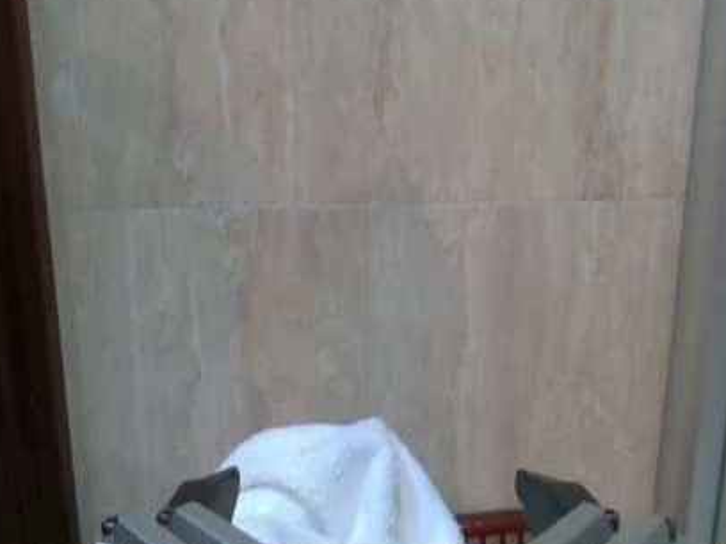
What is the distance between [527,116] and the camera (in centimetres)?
46.2

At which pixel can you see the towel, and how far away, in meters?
(335, 482), 0.382 meters

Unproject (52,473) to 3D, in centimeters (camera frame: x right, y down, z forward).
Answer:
(-24.3, 11.8, 43.8)

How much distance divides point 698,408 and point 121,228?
47.8 cm

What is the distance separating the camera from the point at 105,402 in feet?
1.498

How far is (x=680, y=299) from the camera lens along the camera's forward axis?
1.603 ft

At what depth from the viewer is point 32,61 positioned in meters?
0.408

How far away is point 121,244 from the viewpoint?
17.32 inches

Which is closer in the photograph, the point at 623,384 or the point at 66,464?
the point at 66,464

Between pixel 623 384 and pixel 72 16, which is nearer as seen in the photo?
pixel 72 16

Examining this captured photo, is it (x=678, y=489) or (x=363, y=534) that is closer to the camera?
(x=363, y=534)

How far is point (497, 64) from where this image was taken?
453 millimetres

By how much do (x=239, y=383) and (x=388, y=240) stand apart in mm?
150

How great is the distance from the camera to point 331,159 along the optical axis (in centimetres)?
44.9

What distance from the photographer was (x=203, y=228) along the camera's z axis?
1.461 feet

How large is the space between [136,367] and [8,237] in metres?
0.116

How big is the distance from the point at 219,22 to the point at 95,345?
212 mm

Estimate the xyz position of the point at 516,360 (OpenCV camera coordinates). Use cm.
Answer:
(13.1, 5.6, 49.3)
